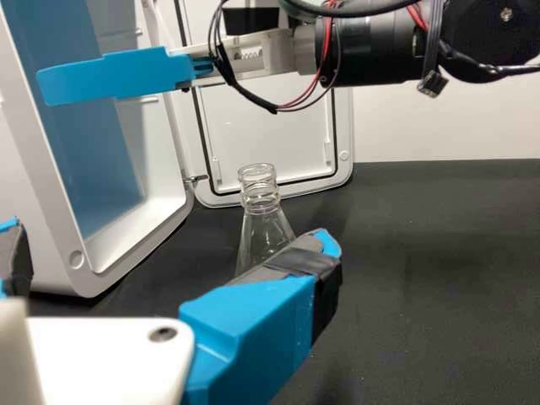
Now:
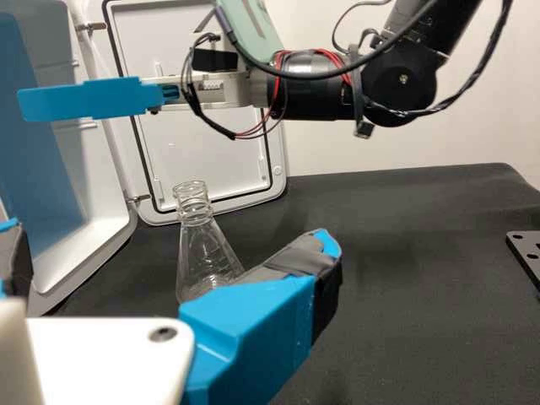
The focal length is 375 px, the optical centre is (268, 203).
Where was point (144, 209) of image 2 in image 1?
[201, 190]
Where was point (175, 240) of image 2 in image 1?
[231, 225]
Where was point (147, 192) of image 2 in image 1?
[204, 173]
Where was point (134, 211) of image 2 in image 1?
[191, 191]
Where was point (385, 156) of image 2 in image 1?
[470, 144]
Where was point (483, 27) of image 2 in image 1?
out of view
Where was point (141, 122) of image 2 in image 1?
[202, 98]
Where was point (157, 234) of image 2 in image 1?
[213, 217]
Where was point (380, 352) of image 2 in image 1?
[484, 385]
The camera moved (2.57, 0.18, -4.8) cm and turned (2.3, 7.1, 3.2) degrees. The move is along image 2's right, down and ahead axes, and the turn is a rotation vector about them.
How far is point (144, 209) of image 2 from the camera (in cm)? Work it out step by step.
In image 1: (201, 190)
Lens distortion: small
Corrected for the turn = (201, 190) rotated by (-2.3, -7.1, -3.2) degrees = (152, 210)
Disparity in x = 152 − 144 = 8 px, too small to triangulate
Estimated depth ≈ 61.9 cm
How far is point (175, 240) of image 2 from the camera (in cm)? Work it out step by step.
In image 1: (231, 225)
Lens distortion: small
Corrected for the turn = (231, 225) rotated by (-2.3, -7.1, -3.2) degrees = (185, 244)
Disparity in x = 185 − 175 = 10 px
Pixels from centre = 185 − 268 = -83 px
Depth = (focal length × move right − pixels from centre × move ahead) / disparity = (375 × 2.57 − (-83) × (-4.8)) / 10 = (963.75 − 398.4) / 10 = 565.35 / 10 = 56.5 cm
